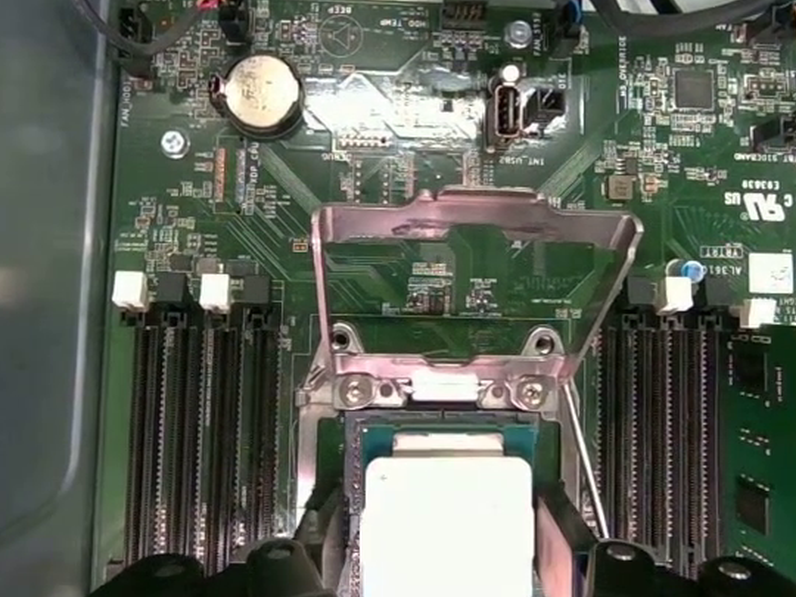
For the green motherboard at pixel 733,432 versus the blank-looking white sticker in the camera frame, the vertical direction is down.
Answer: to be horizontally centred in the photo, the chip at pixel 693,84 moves left.
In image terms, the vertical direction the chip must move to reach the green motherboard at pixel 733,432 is down.
